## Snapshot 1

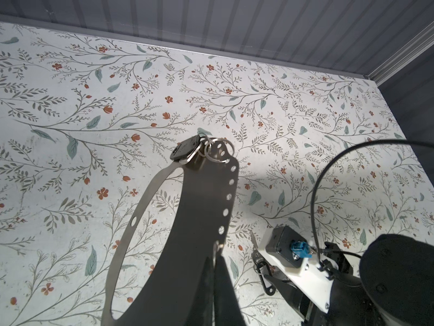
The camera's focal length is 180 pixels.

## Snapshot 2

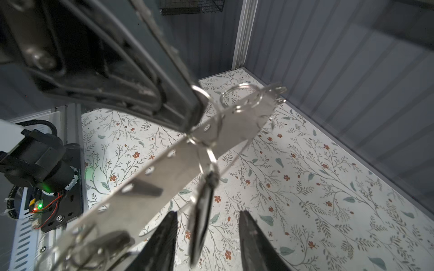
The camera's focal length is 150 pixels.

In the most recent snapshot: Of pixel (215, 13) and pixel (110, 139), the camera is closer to pixel (110, 139).
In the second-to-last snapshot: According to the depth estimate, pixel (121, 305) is 241 millimetres from the camera.
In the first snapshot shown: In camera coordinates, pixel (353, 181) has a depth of 446 millimetres.
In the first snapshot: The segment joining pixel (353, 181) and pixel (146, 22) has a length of 610 millimetres.
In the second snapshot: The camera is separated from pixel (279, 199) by 381 millimetres.
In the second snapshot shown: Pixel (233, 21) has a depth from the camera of 679 millimetres.
